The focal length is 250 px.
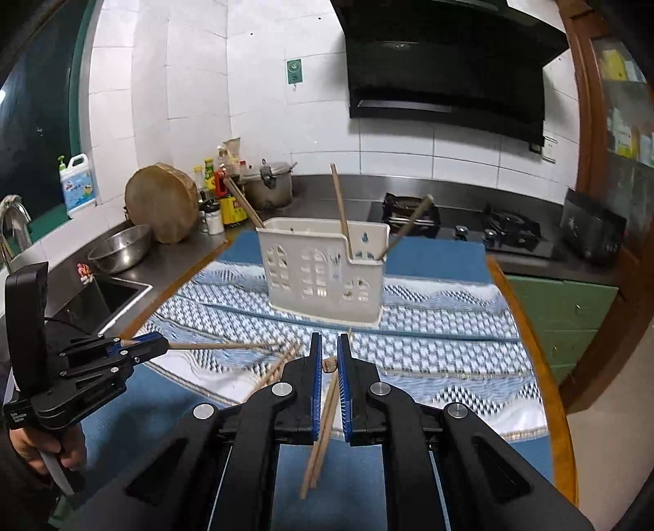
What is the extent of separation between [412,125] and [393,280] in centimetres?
81.6

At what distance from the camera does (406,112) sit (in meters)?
0.832

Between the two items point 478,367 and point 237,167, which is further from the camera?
point 237,167

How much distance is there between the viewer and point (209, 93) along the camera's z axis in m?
0.841

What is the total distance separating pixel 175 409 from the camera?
259mm

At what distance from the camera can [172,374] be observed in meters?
0.308

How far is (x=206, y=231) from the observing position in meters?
0.872

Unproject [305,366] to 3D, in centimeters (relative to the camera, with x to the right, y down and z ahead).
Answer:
(-0.8, 3.5, 9.5)

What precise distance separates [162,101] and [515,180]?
1.562 m

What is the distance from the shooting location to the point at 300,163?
111.4 centimetres

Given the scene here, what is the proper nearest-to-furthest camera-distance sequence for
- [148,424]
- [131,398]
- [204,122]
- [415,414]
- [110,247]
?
[415,414] → [148,424] → [131,398] → [110,247] → [204,122]

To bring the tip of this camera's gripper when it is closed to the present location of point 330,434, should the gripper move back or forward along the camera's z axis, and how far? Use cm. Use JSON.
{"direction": "forward", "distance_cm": 11.0}

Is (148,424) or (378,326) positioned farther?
(378,326)

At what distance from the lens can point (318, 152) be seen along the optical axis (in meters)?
1.067

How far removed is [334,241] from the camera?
1.070 feet

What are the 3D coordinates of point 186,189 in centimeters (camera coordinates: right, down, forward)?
(-44.7, -28.4, 68.2)

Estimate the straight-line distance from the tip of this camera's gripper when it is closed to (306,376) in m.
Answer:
0.041

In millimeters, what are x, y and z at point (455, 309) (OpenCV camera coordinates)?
(225, 55, 396)

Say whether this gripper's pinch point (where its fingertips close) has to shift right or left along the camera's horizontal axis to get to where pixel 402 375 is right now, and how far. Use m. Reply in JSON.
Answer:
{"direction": "right", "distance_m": 0.099}

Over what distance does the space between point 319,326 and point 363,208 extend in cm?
72.4

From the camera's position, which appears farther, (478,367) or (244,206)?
(244,206)

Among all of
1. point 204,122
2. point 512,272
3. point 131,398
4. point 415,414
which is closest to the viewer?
point 415,414

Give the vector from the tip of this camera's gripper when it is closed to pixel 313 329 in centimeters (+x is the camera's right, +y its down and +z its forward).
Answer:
(-2.1, 4.3, 26.0)

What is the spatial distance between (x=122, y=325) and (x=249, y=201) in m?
0.771

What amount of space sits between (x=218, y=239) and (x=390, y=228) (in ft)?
1.922

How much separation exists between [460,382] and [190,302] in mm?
490

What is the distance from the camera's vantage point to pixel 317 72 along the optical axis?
854 mm
